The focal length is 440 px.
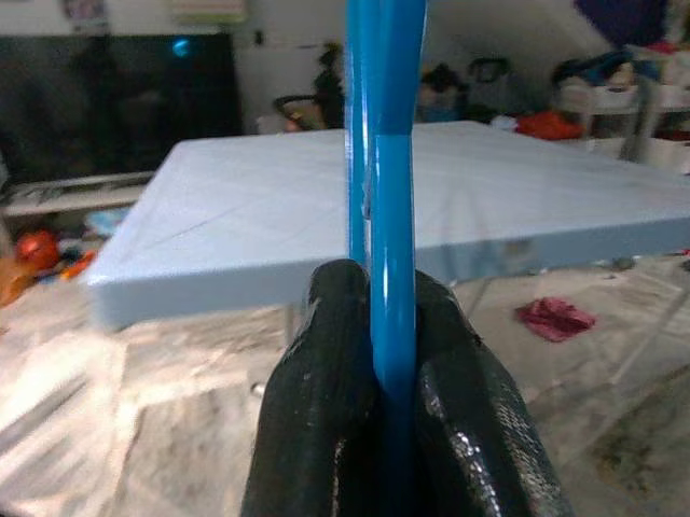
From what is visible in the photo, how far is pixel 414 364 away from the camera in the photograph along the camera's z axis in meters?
0.064

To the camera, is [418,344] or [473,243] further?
[473,243]

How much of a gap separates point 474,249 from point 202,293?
0.239 metres

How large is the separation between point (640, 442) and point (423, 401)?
4.190ft

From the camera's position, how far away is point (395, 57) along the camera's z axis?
0.206ft

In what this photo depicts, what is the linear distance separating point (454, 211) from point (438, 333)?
1.324 feet

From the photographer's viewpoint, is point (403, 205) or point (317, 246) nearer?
point (403, 205)

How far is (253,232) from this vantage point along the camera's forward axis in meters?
0.414

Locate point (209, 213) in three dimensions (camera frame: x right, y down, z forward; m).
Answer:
(-0.149, -0.048, 0.468)

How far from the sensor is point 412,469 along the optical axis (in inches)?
2.47

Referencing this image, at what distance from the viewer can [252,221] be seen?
0.441 m

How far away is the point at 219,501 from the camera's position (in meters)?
0.938

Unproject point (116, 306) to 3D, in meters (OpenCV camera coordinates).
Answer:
(-0.186, 0.038, 0.350)

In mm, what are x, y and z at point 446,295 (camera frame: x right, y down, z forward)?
(17, 7, 79)

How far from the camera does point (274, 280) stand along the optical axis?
1.227 feet

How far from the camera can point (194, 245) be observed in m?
0.385

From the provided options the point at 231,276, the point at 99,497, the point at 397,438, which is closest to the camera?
the point at 397,438

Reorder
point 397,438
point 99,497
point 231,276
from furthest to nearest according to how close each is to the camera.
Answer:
point 99,497, point 231,276, point 397,438

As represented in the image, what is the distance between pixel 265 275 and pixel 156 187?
29.7 cm

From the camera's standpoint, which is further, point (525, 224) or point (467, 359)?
point (525, 224)

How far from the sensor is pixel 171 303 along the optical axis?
0.360 meters

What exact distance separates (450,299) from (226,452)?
112.3cm

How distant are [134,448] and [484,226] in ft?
3.448
